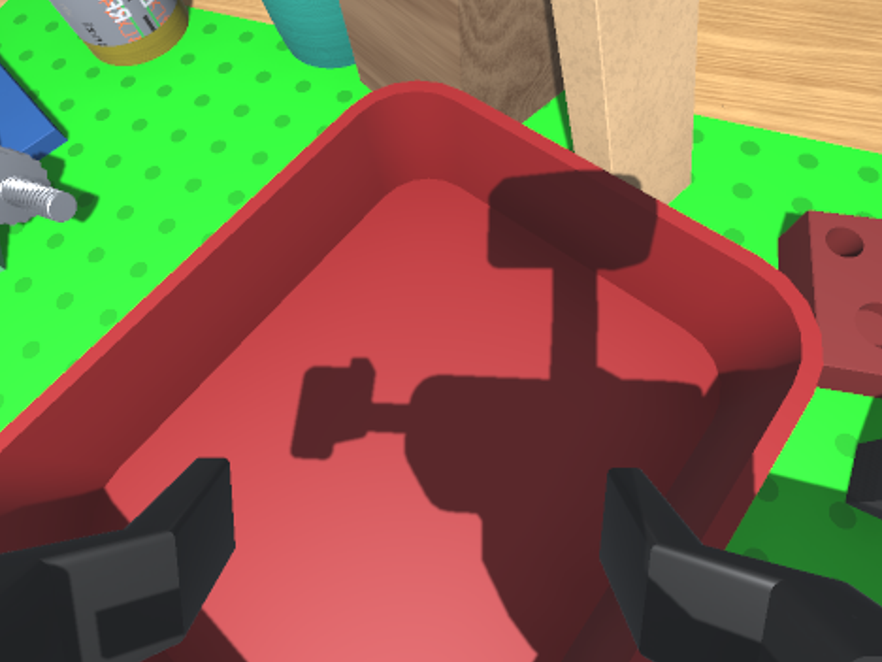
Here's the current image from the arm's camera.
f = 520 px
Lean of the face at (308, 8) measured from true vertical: 2°
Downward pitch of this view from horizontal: 70°
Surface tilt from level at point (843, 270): 0°
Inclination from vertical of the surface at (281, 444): 90°
